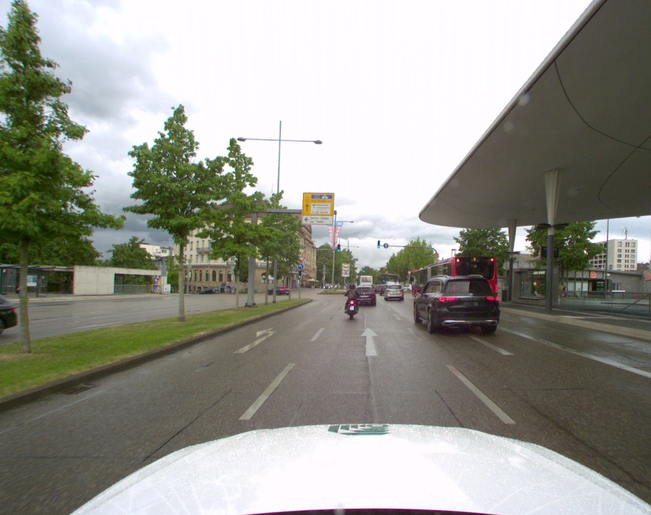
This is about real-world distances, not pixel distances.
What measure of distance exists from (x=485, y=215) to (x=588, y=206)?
7112 millimetres

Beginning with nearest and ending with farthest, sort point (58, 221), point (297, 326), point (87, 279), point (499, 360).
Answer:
point (499, 360) → point (58, 221) → point (297, 326) → point (87, 279)

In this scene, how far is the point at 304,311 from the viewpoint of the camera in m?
21.6

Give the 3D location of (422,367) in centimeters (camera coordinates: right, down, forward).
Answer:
(184, 204, 667)

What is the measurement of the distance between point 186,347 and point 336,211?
14.4 metres

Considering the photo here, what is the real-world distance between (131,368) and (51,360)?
1.65 metres

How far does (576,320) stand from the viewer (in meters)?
12.7

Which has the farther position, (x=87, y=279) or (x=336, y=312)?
(x=87, y=279)

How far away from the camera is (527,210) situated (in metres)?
27.0

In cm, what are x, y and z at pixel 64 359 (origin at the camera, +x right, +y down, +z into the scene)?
(-509, 199, 755)

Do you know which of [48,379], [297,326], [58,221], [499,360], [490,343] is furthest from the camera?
[297,326]

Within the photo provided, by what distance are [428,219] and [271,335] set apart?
26.7 m

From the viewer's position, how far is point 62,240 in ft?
28.2

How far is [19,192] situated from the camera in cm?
713

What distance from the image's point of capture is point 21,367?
6.70 meters

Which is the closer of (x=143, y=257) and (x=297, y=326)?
(x=297, y=326)

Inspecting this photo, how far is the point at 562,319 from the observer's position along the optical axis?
532 inches

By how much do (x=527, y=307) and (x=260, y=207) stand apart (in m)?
16.1

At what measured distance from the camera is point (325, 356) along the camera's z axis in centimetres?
796

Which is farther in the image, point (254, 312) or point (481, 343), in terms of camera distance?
point (254, 312)

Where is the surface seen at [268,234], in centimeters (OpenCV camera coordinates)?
(-292, -112, 2004)

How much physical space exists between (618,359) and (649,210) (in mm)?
25797

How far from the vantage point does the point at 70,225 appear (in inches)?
337
